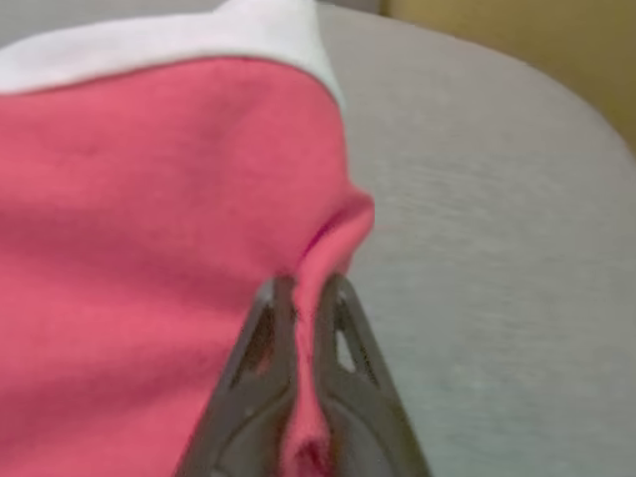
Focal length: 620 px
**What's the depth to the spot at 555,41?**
Approximately 40.6cm

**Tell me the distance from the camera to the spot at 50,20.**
Approximately 24.8cm

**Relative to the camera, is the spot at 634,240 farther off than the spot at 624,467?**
Yes

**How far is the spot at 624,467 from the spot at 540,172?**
Approximately 13.8cm

